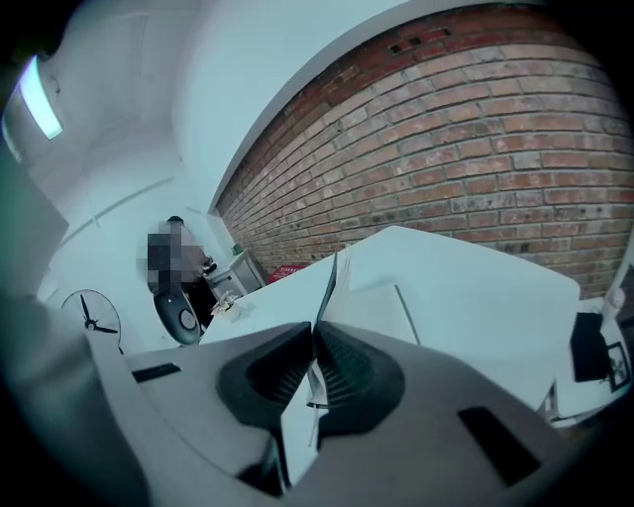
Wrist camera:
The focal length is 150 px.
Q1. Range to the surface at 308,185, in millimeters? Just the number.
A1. 752

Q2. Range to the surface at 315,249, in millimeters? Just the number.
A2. 973

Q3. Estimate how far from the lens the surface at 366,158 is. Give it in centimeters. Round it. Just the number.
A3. 51

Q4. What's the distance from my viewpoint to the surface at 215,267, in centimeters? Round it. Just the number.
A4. 144

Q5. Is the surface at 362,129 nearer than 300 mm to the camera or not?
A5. nope

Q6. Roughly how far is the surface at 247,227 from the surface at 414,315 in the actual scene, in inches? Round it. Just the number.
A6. 63

